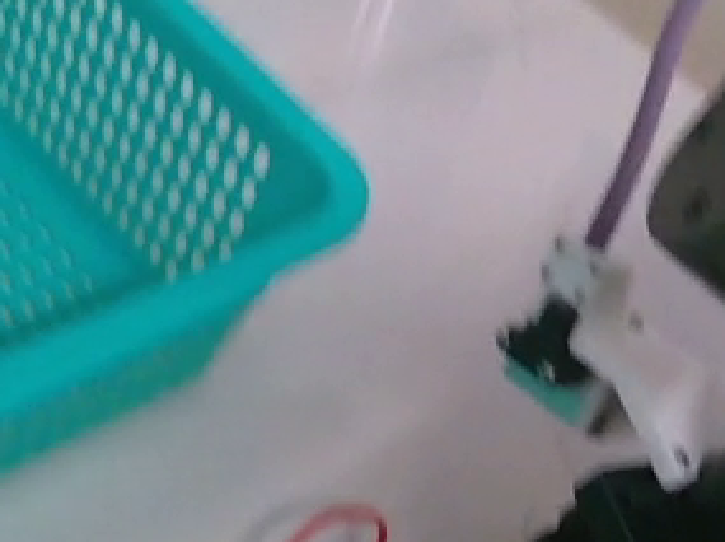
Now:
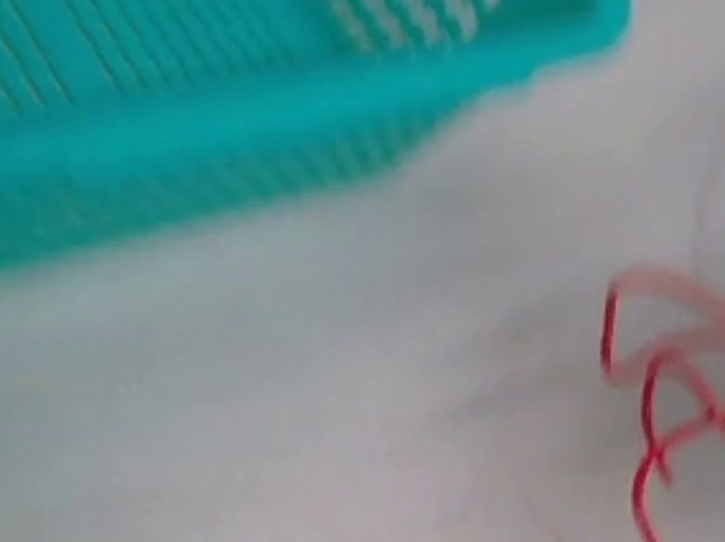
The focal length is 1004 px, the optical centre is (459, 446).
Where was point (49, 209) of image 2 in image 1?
out of view
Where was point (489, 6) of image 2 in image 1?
[248, 207]
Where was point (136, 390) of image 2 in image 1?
out of view
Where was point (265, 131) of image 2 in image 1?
out of view
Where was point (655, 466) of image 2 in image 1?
out of view
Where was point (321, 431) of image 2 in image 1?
out of view
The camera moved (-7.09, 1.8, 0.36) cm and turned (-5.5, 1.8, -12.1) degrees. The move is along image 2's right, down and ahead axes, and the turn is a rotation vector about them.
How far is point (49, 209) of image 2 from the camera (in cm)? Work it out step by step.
Same point in image 1: out of view, so can't triangulate
Depth ≈ 25.3 cm
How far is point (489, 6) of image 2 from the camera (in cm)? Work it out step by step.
Same point in image 1: (248, 207)
Lens distortion: small
With the camera's turn undone = (248, 207) rotated by (5.5, -1.8, 12.1) degrees = (276, 57)
Shift in x = 276 - 489 = -213 px
Pixels from centre = 276 - 459 = -183 px
Depth = (focal length × move right - pixels from centre × move ahead) / shift = (1004 × (-7.09) - (-183) × 0.36) / (-213) = (-7118.36 - (-65.88)) / (-213) = -7052.48 / (-213) = 33.1 cm
